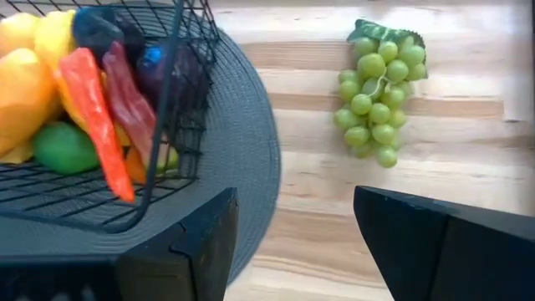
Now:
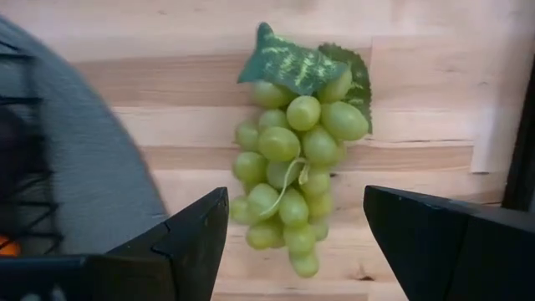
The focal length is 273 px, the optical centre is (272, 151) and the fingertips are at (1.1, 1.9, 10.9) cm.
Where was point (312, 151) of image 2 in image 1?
[393, 72]
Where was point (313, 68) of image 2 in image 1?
[392, 31]
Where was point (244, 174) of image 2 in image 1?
[348, 90]
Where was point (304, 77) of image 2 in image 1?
[387, 35]
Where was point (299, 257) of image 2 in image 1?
[384, 149]
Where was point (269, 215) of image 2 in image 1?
[365, 111]
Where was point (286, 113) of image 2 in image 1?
[377, 51]
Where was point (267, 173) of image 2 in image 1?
[363, 88]
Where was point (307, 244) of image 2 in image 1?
[389, 136]
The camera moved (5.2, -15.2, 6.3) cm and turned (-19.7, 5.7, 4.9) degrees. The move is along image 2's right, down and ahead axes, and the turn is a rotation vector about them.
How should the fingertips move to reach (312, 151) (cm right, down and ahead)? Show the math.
Match in image 1: (393, 72)
Lens distortion: small
Without the rotation = (393, 72) rotated by (19.7, -5.7, -4.9) degrees = (368, -51)
Disparity in y = -51 - 151 = -202 px
Pixels from centre = -51 - 151 = -202 px
Depth = (focal length × move down - pixels from centre × move ahead) / disparity = (273 × (-15.2) - (-202) × 6.3) / (-202) = (-4149.6 - (-1272.6)) / (-202) = -2877 / (-202) = 14.2 cm
Right of the camera = (x - centre x) × depth / focal length = (312 - 272) × 14.2 / 273 = 2.1 cm
Down from the camera = (y - centre y) × depth / focal length = (151 - 151) × 14.2 / 273 = 0.0 cm
From the fingertips = (right, down, depth) - fingertips = (2.1, 0.0, 14.2) - (1.1, 1.9, 10.9) = (1.0, -1.9, 3.3) cm
Would closing now pinch that exact spot? no
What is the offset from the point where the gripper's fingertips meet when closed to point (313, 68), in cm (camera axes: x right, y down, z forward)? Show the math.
Match in image 1: (392, 31)
Lens distortion: small
Without the rotation = (392, 31) rotated by (19.7, -5.7, -4.9) degrees = (370, -110)
Disparity in y = -110 - 68 = -178 px
Pixels from centre = -110 - 151 = -261 px
Depth = (focal length × move down - pixels from centre × move ahead) / disparity = (273 × (-15.2) - (-261) × 6.3) / (-178) = (-4149.6 - (-1644.3)) / (-178) = -2505.3 / (-178) = 14.1 cm
Right of the camera = (x - centre x) × depth / focal length = (313 - 272) × 14.1 / 273 = 2.1 cm
Down from the camera = (y - centre y) × depth / focal length = (68 - 151) × 14.1 / 273 = -4.3 cm
From the fingertips = (right, down, depth) - fingertips = (2.1, -4.3, 14.1) - (1.1, 1.9, 10.9) = (1.0, -6.2, 3.2) cm
Would closing now pinch that exact spot? no
